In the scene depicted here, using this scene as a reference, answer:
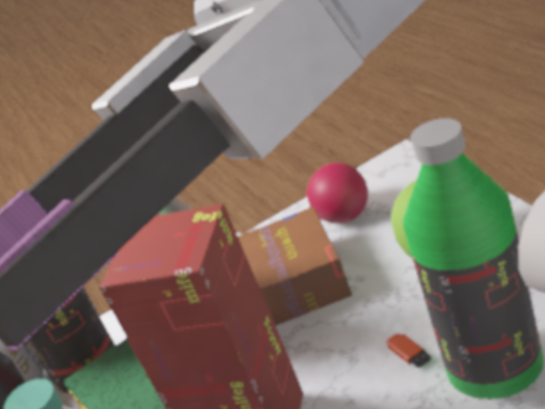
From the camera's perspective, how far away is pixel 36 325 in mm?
227

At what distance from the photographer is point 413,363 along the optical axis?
0.69 metres

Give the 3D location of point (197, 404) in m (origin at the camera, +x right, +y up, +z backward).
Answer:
(-0.051, -0.137, -0.629)

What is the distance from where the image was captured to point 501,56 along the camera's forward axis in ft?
8.33

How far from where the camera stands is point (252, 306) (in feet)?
2.08

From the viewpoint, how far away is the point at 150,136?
239 mm

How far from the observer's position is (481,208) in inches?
22.61

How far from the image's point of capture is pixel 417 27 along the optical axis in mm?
2857

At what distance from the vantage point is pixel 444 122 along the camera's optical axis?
0.58m

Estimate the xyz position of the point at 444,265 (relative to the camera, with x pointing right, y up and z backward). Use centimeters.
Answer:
(10.6, -3.8, -58.7)

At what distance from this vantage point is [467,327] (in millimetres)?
612

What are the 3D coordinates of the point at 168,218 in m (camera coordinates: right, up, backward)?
(-0.069, -0.010, -0.623)
